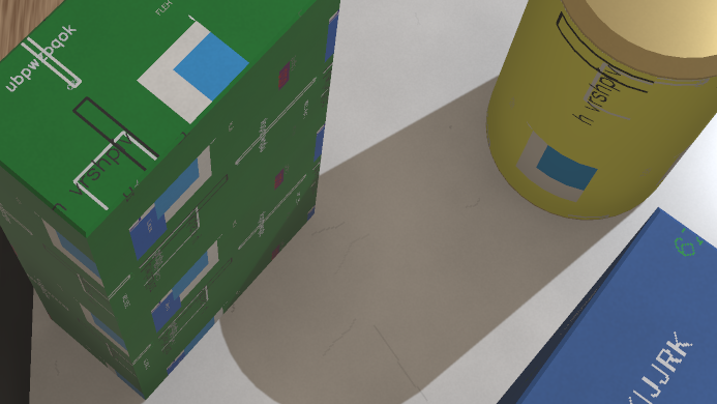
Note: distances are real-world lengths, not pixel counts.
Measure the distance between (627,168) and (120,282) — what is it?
170 mm

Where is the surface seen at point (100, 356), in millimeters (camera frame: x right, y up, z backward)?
(-80, -48, -432)

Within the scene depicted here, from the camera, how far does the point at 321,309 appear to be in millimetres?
455

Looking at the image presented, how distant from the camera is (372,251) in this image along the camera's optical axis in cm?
46.3

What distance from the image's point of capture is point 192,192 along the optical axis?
32.7 cm

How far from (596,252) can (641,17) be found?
126 mm

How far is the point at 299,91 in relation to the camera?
0.347 metres

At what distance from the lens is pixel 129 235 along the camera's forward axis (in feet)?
1.013

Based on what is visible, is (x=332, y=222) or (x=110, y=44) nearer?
(x=110, y=44)

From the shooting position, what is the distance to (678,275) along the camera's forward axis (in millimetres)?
252

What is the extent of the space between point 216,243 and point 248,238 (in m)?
0.029

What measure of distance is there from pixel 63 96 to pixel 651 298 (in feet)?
0.428

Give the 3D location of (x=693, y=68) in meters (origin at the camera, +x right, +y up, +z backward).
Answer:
(0.087, 0.035, -0.360)

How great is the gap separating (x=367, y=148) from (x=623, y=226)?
0.300ft

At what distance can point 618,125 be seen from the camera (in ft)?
1.291

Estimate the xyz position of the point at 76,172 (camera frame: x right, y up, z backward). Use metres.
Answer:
(-0.059, 0.006, -0.289)

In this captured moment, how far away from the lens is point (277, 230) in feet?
1.426

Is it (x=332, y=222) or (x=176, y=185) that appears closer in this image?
(x=176, y=185)

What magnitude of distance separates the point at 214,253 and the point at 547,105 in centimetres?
10.7

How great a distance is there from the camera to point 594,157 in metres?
0.418
